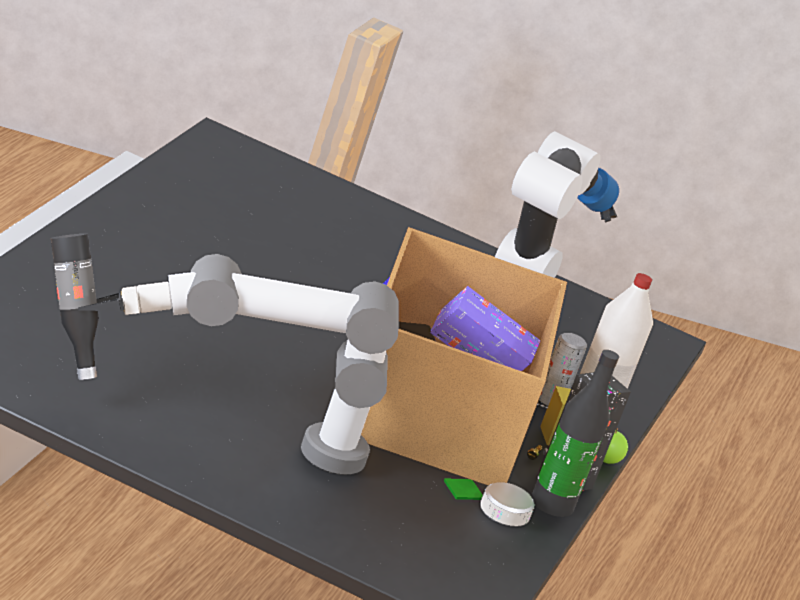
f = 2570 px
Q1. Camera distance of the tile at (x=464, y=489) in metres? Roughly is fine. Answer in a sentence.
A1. The camera is 4.3 m from the tile at (x=464, y=489).

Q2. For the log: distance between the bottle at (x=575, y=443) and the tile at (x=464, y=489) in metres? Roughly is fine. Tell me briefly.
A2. Roughly 0.2 m in a straight line.

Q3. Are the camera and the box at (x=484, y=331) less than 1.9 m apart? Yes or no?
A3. no

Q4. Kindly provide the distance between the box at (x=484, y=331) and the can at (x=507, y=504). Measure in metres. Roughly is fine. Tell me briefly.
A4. ~0.4 m

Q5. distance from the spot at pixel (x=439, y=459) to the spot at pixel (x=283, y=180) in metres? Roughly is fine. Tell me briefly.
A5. ~1.0 m

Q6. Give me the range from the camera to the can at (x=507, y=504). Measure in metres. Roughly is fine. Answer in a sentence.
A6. The camera is 4.2 m from the can at (x=507, y=504).

